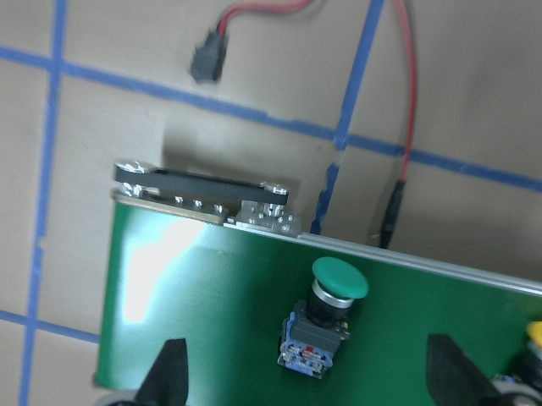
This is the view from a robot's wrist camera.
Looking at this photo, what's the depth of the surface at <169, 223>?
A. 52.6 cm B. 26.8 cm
B
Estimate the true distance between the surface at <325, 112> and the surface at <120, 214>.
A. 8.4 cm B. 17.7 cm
B
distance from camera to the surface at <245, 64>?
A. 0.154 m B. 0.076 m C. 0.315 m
C
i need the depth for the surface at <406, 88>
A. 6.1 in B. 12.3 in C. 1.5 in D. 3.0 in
B
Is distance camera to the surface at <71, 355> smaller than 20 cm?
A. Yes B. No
B
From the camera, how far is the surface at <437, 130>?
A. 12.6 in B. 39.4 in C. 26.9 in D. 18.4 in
A
